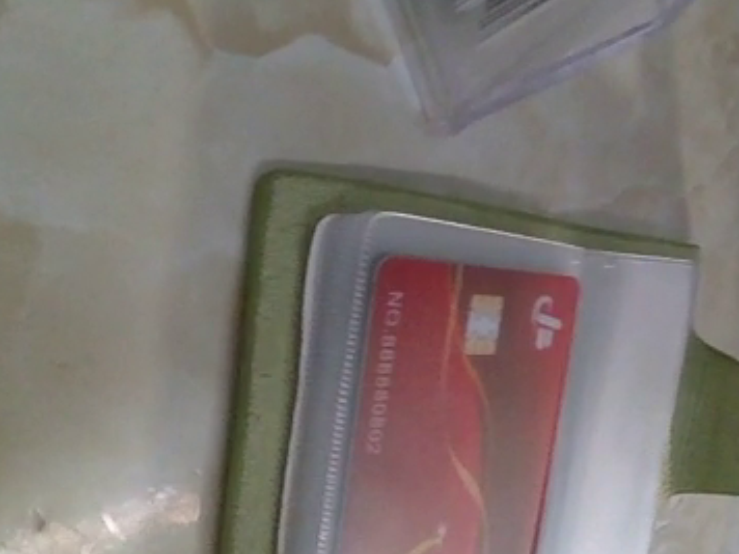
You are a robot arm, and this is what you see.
(1) Which of the surface at 625,19 or the surface at 659,144 is the shorter distance from the camera?
Solution: surface at 625,19
(2) The surface at 358,156 is how far from the camera, in cm? Just the number.
Solution: 13.6
(3) Is the surface at 156,320 more distant from the camera than 20 centimetres?
Solution: No.
(4) distance from the surface at 351,283 to the surface at 173,50, in cm? Just the number.
Solution: 4.2
(5) Camera distance of the surface at 351,283, in cm? Just the number.
Solution: 12.7
